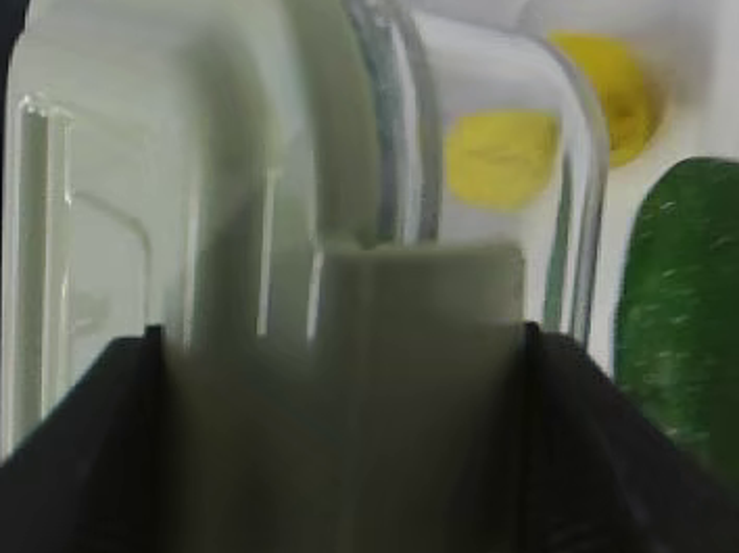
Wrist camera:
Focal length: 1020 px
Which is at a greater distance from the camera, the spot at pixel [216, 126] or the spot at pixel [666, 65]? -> spot at pixel [666, 65]
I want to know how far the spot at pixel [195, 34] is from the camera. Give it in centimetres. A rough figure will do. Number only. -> 11
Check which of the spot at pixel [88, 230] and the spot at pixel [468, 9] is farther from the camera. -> spot at pixel [468, 9]
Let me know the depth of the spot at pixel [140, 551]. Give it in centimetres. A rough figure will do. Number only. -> 10
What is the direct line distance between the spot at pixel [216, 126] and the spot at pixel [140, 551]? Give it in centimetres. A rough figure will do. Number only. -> 4
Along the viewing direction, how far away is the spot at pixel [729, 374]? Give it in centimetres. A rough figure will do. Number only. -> 24
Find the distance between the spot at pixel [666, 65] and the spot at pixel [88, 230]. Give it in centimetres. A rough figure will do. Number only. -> 20
